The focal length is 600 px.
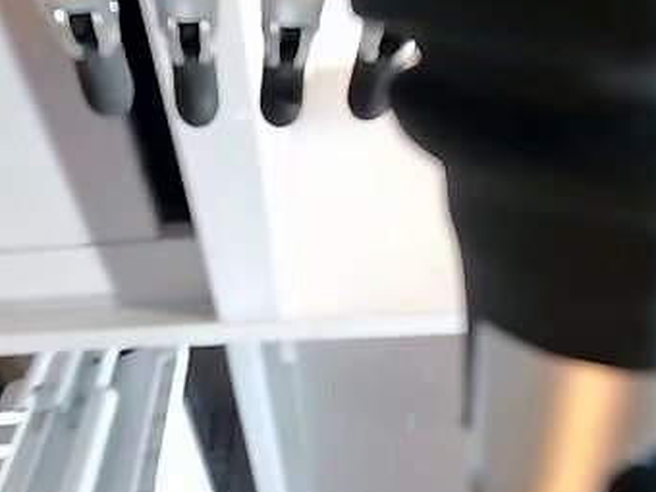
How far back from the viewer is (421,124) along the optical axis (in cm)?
6.7

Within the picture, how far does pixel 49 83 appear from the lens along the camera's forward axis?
0.289 meters

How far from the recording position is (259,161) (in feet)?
0.914

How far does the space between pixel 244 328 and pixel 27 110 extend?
0.163 m

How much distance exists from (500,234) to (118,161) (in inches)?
11.05

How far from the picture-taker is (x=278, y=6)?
5.65 inches

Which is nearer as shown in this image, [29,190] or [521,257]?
[521,257]

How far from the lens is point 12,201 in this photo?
1.067ft

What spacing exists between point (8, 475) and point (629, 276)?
0.426 m

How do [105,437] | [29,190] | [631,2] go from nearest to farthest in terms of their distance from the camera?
[631,2], [29,190], [105,437]

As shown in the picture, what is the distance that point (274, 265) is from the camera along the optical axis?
1.054 ft

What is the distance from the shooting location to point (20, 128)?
0.989 feet

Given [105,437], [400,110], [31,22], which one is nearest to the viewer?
[400,110]

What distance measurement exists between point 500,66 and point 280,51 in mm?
110

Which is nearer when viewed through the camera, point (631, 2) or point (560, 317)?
point (631, 2)

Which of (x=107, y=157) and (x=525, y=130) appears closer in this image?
(x=525, y=130)

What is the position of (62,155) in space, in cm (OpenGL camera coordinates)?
(-14.0, 4.8, -31.0)

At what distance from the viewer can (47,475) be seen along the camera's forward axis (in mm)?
373

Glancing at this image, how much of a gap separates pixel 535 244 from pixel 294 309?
295 millimetres

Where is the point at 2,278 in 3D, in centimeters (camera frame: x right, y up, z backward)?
(-20.2, -2.0, -35.5)

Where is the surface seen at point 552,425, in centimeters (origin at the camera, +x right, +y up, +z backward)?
(2.9, -2.4, -8.2)

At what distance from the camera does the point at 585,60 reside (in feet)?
0.175
